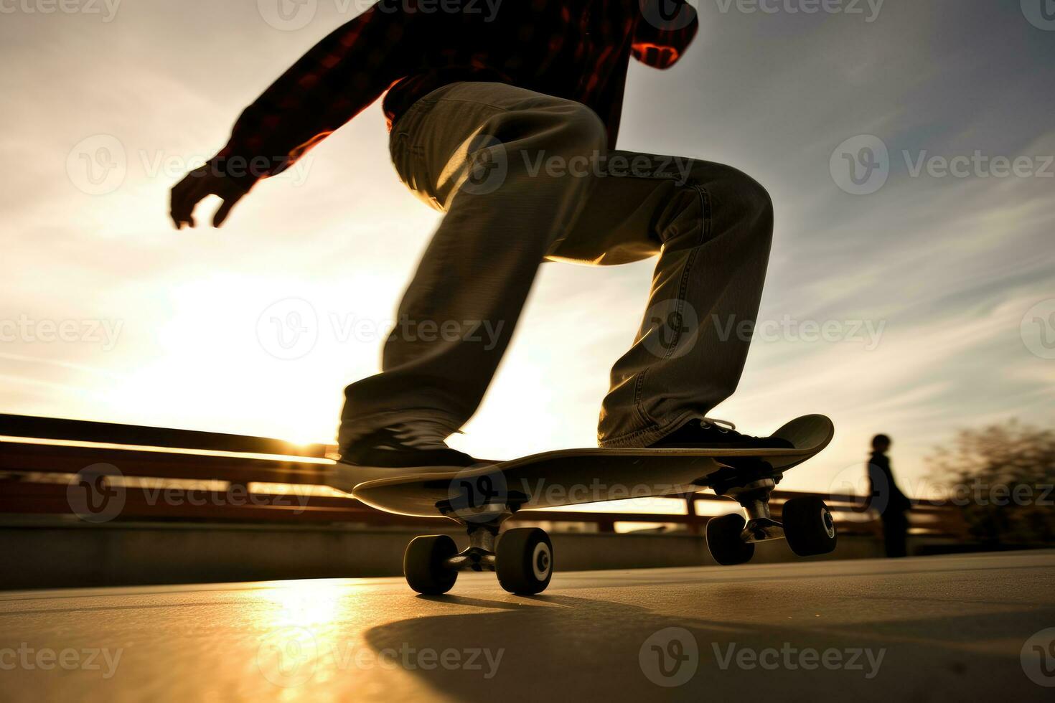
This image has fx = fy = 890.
What's the biggest dimension of the skateboard truck at <482, 549>, in m? Just the number.
0.21

